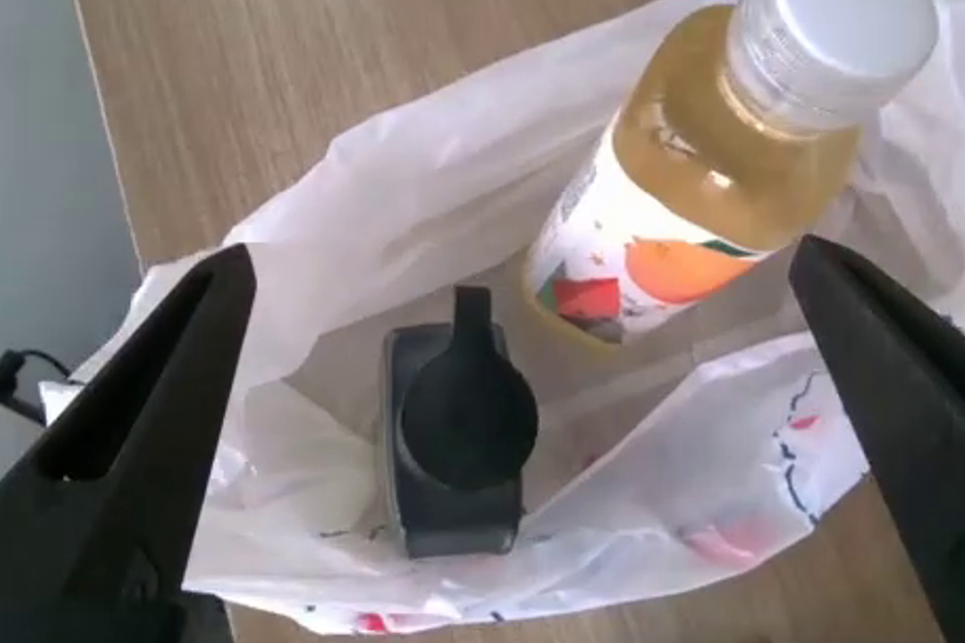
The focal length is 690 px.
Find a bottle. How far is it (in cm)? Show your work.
Location: (713, 176)
Endpoints: (639, 81), (828, 204)
Span in the image = √((828 − 639)² + (204 − 81)²) = 225 px
Actual span ≈ 6.1 cm
Distance = focal length × actual span ÷ span in the image = 690 × 6.1 ÷ 225 = 18.7 cm
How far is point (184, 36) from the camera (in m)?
0.317
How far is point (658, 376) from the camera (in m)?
0.306
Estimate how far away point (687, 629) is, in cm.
28.3
